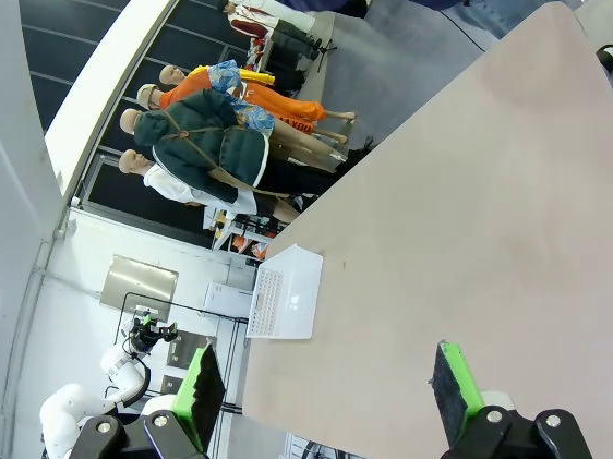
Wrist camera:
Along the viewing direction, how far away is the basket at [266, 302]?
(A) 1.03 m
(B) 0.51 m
(A) 1.03 m
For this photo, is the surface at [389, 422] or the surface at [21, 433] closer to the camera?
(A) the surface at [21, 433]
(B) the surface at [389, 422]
(B) the surface at [389, 422]
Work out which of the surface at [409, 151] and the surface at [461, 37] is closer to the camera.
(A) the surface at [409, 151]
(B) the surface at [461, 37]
(A) the surface at [409, 151]
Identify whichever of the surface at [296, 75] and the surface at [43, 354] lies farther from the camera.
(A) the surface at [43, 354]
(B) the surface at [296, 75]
(B) the surface at [296, 75]
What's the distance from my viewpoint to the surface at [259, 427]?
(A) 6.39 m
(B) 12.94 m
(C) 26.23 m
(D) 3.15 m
(D) 3.15 m
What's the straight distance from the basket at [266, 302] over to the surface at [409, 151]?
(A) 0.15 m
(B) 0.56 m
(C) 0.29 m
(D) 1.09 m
(B) 0.56 m
